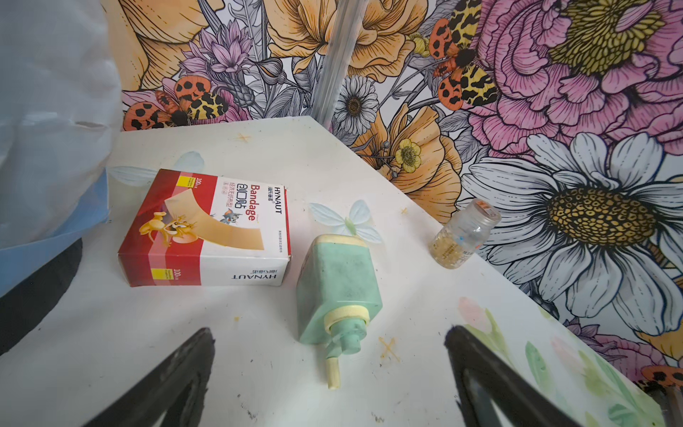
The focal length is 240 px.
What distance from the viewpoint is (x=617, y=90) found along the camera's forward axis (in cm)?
29.2

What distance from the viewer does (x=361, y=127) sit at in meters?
0.558

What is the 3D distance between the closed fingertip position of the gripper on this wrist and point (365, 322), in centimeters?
9.7

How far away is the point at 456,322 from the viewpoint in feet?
0.959

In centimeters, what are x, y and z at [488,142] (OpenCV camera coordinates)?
(25.8, -10.0, 39.9)

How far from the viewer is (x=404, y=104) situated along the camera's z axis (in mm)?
477

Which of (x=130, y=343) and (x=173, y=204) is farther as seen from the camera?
(x=173, y=204)

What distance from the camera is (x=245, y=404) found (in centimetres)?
17.9

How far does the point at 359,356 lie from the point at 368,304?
0.263ft

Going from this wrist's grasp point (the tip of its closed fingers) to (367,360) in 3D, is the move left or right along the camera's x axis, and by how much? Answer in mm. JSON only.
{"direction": "right", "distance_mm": 32}

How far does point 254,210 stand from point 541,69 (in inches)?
16.65

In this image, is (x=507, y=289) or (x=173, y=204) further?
(x=507, y=289)

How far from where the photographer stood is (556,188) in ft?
1.171

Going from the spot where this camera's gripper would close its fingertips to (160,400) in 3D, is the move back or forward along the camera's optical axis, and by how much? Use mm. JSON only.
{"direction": "back", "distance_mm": 28}

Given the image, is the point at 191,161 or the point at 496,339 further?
the point at 191,161

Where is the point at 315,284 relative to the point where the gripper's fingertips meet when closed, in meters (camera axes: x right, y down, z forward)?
(-0.015, 0.006, 0.093)

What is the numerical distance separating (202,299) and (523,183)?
1.533 ft

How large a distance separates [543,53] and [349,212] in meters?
0.335

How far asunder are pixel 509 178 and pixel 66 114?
502mm

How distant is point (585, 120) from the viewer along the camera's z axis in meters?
0.318

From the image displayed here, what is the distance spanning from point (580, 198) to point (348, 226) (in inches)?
13.17

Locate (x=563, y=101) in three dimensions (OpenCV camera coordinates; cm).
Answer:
(31.4, -13.4, 32.7)

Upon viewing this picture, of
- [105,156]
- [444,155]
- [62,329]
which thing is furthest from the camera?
[444,155]

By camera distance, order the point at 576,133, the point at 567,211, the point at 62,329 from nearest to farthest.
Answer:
the point at 62,329, the point at 576,133, the point at 567,211

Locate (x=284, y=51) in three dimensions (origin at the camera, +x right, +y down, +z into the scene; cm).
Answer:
(-9.4, -27.3, 45.1)

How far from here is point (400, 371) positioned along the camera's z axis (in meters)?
0.231

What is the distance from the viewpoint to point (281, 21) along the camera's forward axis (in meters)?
0.413
